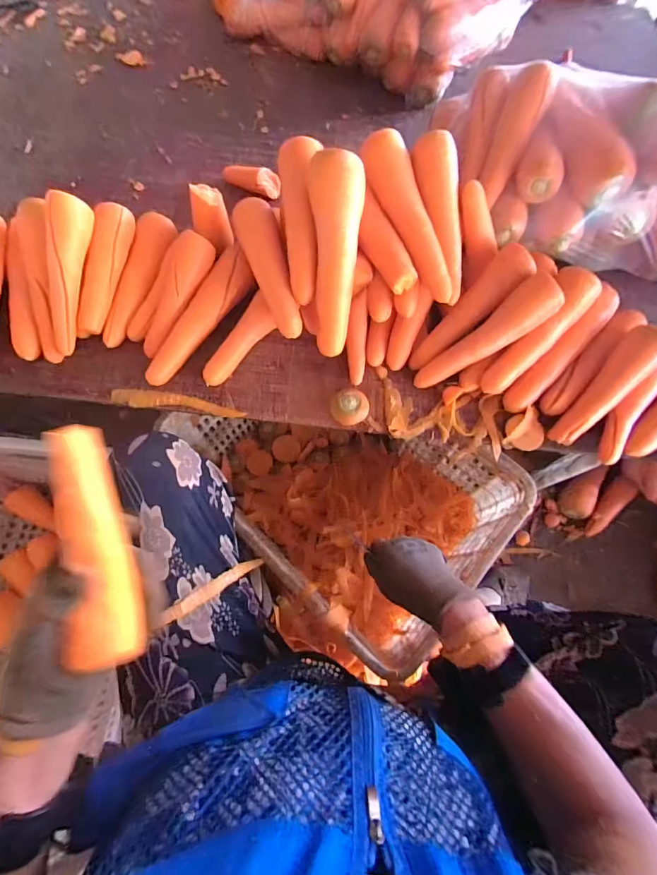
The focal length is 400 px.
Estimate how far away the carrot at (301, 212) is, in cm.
51.1
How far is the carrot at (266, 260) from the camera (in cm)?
53.2
